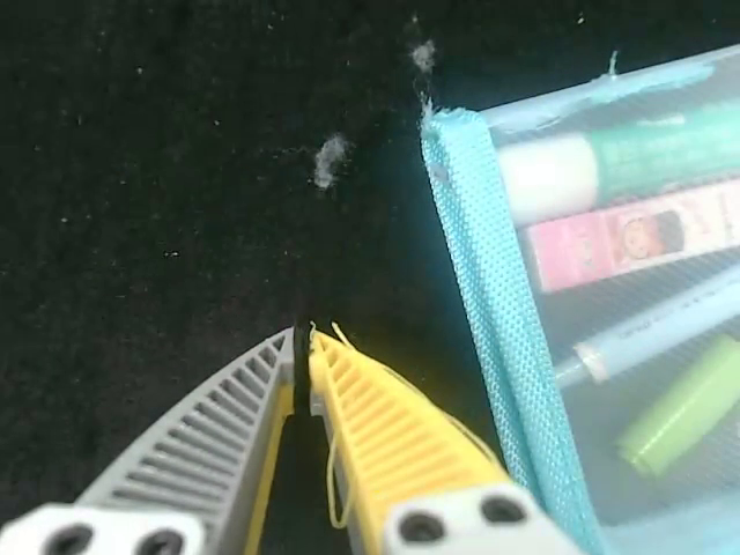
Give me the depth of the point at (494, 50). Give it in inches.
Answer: 6.0
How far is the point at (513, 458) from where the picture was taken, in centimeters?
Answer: 13.9
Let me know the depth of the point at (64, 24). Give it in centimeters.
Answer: 14.8
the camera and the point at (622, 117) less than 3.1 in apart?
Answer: no
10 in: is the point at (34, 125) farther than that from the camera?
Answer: no
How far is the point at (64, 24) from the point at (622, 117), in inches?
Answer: 6.3
